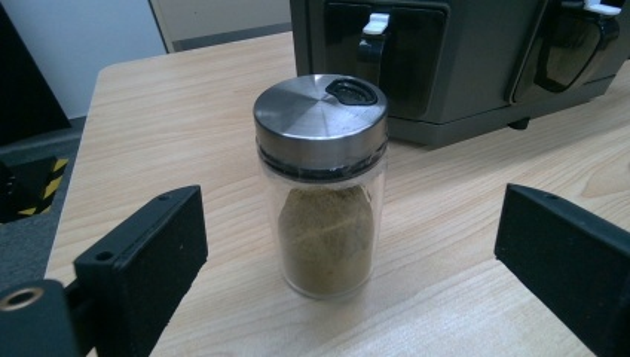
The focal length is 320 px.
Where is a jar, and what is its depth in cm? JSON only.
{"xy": [320, 185], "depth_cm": 10.8}
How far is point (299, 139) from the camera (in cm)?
9.9
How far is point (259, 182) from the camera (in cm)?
22.4
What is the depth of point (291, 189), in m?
0.11
